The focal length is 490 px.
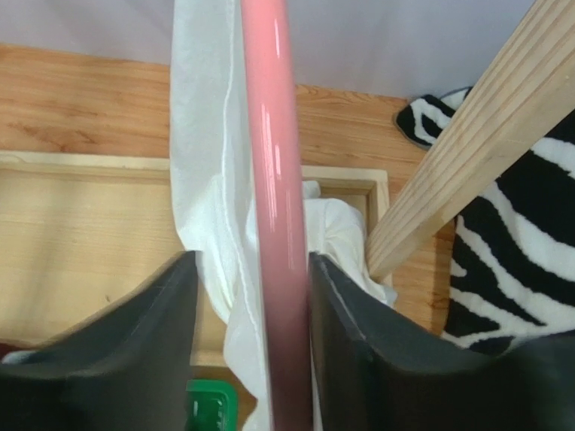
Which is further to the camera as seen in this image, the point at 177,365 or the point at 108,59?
the point at 108,59

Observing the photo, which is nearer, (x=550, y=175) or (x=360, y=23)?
(x=550, y=175)

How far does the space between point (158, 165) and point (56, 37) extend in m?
0.255

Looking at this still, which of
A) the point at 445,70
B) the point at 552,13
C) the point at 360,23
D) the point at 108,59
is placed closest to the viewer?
the point at 552,13

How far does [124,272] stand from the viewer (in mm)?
578

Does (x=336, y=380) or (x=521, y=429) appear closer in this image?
(x=521, y=429)

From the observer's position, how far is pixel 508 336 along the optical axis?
458mm

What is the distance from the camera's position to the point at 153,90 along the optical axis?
67.1cm

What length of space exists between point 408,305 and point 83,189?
1.416ft

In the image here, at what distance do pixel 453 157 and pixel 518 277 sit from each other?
0.770 feet

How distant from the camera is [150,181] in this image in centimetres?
61.9

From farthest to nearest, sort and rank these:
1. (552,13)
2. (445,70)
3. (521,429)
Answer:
(445,70), (552,13), (521,429)

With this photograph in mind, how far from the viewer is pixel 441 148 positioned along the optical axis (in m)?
0.306

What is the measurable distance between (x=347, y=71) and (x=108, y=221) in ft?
1.208

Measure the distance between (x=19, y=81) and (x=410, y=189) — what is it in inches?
23.11

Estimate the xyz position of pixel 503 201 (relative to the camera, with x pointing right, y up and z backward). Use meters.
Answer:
(0.216, 0.015, -0.504)

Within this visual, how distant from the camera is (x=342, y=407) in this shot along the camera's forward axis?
8.4cm

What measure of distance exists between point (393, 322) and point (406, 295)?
20.82 inches

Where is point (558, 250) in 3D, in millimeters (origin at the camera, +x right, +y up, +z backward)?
(238, -31, -444)

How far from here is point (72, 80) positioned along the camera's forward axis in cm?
66.9

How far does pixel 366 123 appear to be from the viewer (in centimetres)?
67.5

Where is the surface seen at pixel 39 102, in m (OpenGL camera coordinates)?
(-0.349, 0.159, -0.653)

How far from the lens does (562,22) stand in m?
0.186
